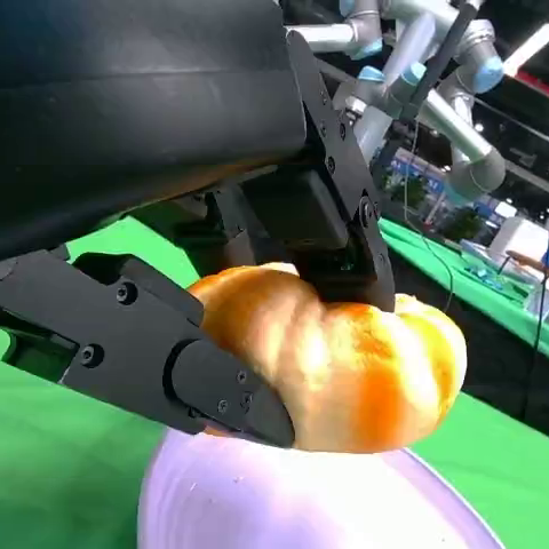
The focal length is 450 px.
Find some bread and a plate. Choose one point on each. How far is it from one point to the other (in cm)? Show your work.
Bread: pixel (366, 378), depth ≈ 12.8 cm
Plate: pixel (215, 492), depth ≈ 20.8 cm
Offset in the image plane ≈ 9.4 cm
Depth offset = 20.8 − 12.8 = 8.0 cm
Straight-line distance = √(offset in the image plane² + depth offset²) = √(9.4² + 8.0²) = 12.3 cm
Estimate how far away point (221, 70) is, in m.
0.073
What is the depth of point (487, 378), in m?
0.847
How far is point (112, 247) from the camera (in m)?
0.413
